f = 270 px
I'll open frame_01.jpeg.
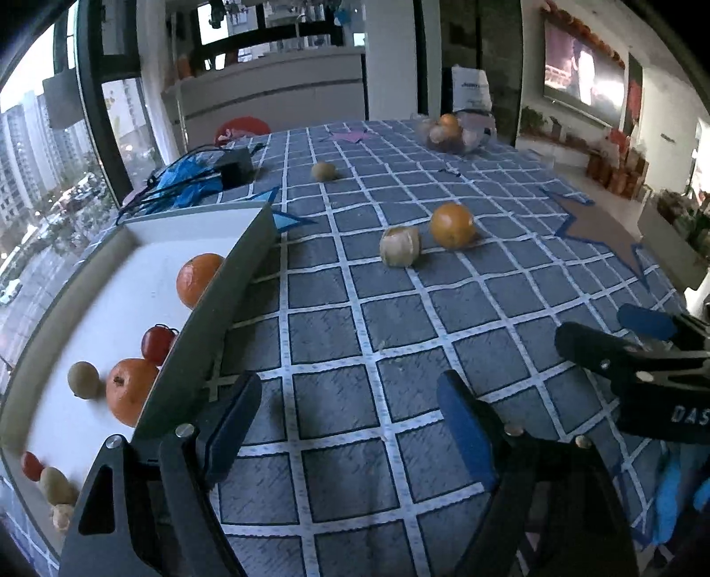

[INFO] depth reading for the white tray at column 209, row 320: 5.4 inches
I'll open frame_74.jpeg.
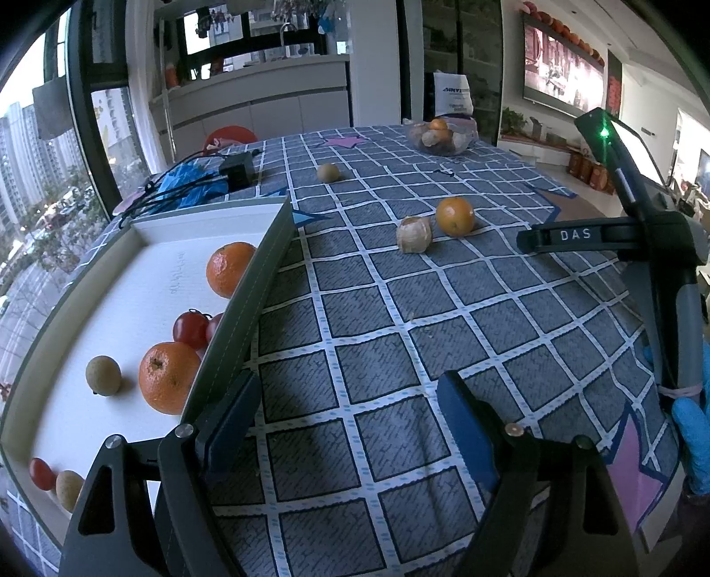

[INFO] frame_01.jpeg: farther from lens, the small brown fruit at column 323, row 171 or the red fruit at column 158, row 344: the small brown fruit
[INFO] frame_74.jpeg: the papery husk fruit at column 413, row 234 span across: 1.1 inches
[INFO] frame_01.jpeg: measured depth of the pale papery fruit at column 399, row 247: 6.7 inches
